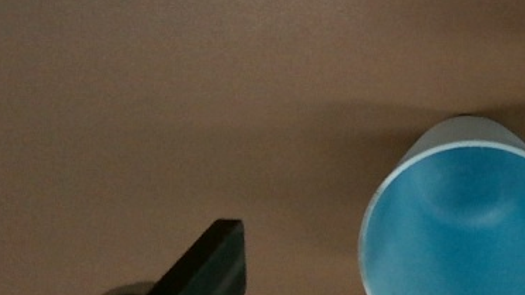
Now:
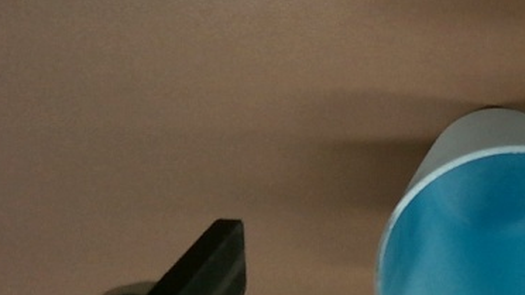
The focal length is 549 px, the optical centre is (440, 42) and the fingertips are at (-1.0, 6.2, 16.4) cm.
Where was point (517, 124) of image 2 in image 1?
[484, 129]
